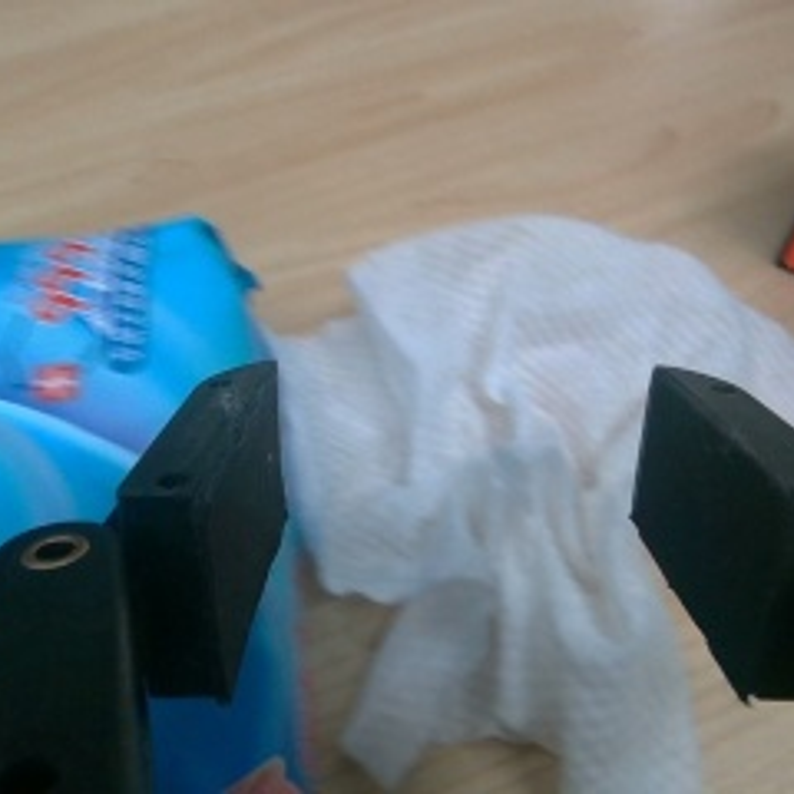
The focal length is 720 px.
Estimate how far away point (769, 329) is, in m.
0.204
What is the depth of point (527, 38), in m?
0.294
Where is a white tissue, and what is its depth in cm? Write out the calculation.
Pixel: (461, 395)
Opposite edges: (554, 220), (554, 749)
Size in pixels = 749 - 220 = 529 px
Real size: about 13.7 cm
Depth = focal length * real size / size in pixels = 720 * 13.7 / 529 = 18.6 cm
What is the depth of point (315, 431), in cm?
18.8
